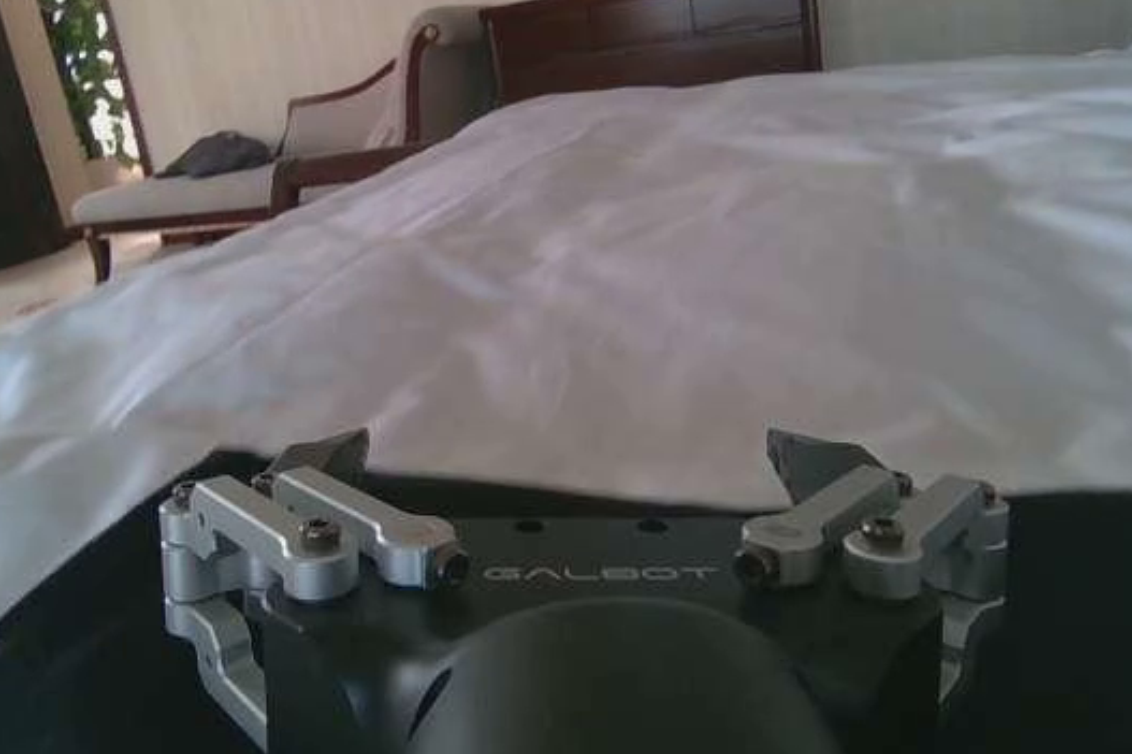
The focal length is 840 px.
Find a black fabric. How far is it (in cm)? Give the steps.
Location: (222, 151)
Opposite edges: (170, 163), (265, 143)
Size in the image = √((265 - 170)² + (163 - 143)²) = 97 px
Real size ≈ 44.0 cm
Depth = focal length · real size / size in the image = 840 · 44.0 / 97 = 381.0 cm
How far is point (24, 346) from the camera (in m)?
0.513
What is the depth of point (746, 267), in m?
0.440
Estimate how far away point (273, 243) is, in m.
0.713
